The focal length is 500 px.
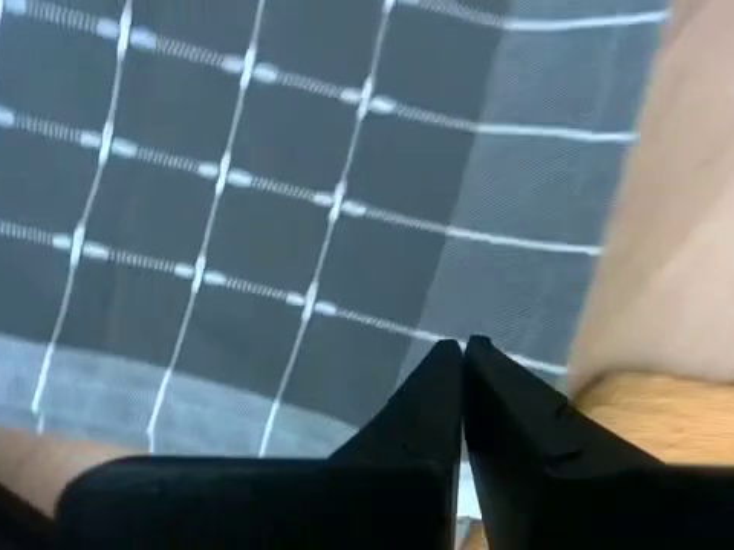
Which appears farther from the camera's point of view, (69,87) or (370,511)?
(69,87)

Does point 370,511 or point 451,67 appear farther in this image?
point 451,67

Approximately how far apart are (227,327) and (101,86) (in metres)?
0.083

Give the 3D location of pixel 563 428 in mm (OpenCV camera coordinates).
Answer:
(26, 21, 64)

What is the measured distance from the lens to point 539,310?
0.515 ft

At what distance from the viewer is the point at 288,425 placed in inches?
6.44

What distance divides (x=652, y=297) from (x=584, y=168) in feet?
0.160

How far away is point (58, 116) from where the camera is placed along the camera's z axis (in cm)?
15.7

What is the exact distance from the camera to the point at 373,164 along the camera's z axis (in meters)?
0.155

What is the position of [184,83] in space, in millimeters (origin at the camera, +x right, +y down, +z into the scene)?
(-55, -58, 154)

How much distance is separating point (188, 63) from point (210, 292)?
0.070 meters

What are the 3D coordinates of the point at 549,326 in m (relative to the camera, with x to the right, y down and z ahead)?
(0.060, 0.017, 0.157)

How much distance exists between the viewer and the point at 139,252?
0.160 m

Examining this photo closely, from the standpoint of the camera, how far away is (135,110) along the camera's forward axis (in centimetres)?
15.6

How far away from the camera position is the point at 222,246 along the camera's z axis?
0.159 metres

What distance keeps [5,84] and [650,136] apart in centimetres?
19.9

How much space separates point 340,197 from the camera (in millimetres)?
156

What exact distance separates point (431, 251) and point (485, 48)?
0.210ft

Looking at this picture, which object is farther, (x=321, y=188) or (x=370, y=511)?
(x=321, y=188)

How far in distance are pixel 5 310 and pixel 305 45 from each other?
12.6 cm

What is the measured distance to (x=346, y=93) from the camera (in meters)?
0.152
